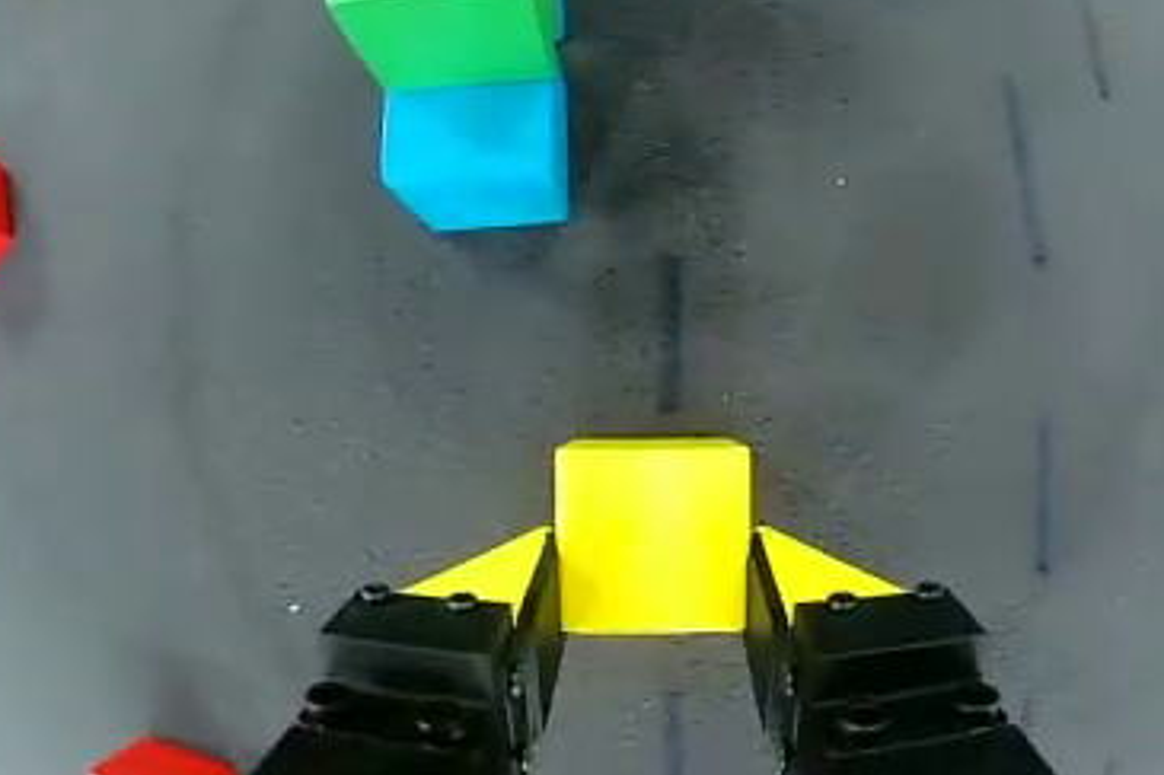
Operator: How far should the jaws open to grab the plain yellow cube at (652, 508) (centimeters)? A rough figure will do.
Robot: 3 centimeters
Operator: How far off is the plain yellow cube at (652, 508) from whoever took this picture?
1: 19 centimeters 2: 10 centimeters
Robot: 2
